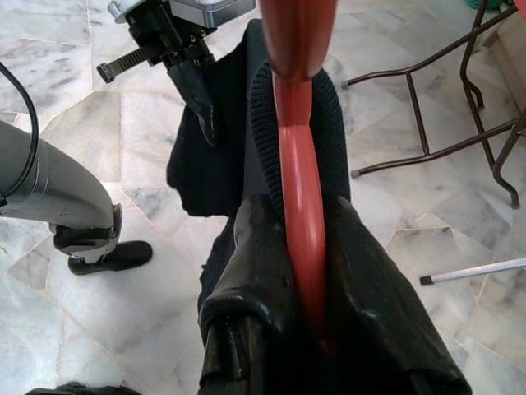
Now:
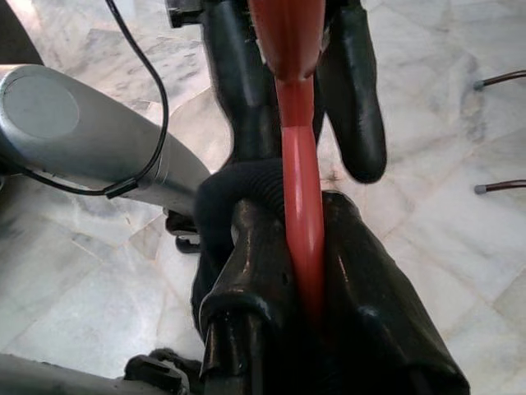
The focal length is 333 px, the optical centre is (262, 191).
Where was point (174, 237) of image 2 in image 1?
[66, 257]
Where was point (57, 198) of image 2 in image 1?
out of view
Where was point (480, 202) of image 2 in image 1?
[355, 185]
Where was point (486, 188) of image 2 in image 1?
[359, 173]
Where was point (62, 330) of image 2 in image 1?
out of view
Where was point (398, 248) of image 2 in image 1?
hidden
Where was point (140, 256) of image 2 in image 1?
[26, 287]
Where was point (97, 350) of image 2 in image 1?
out of view
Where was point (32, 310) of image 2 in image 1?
out of view
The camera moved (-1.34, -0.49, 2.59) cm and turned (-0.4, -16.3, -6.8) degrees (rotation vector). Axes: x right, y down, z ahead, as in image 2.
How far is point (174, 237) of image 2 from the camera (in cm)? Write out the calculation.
In image 1: (66, 257)
Lens distortion: small
Corrected for the turn = (66, 257) rotated by (0.4, 16.3, 6.8) degrees = (173, 232)
Parallax in y = 232 − 237 = -5 px, too small to triangulate
Depth by eye ≈ 89.6 cm
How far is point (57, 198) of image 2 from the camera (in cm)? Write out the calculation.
In image 1: out of view, so can't triangulate
Depth by eye ≈ 95.7 cm
